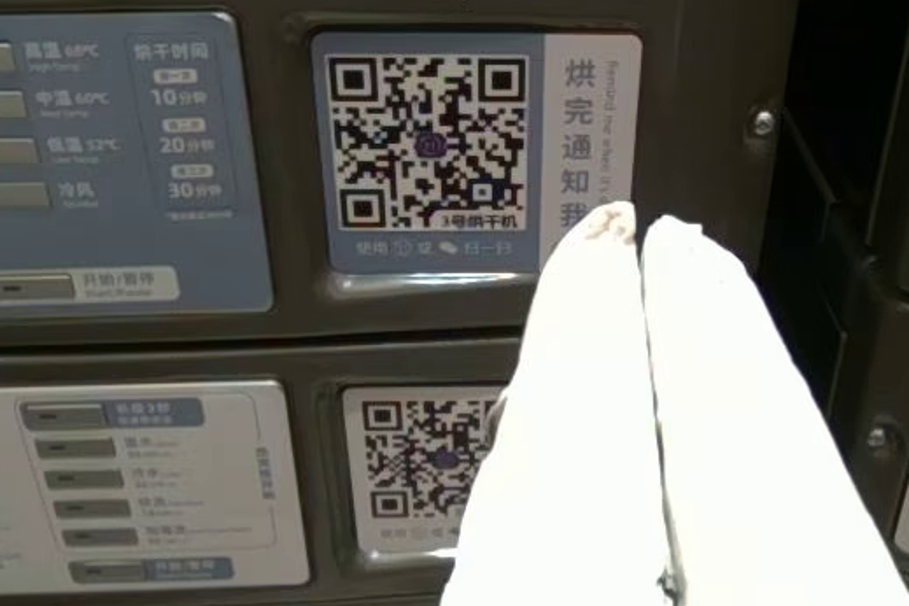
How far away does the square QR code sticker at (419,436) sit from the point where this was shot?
43.0 centimeters.
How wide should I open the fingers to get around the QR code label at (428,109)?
6.1 centimeters.
